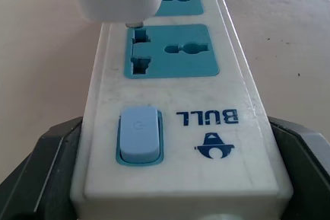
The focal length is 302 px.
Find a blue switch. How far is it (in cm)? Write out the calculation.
Location: (139, 134)
Edges: (119, 134), (159, 134)
Span in pixels = 159 − 119 = 40 px
True span ≈ 1.1 cm
Depth = focal length × true span / span in pixels = 302 × 1.1 / 40 = 8.3 cm
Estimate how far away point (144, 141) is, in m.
0.08
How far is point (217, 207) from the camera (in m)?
0.08
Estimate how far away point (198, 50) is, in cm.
11.9
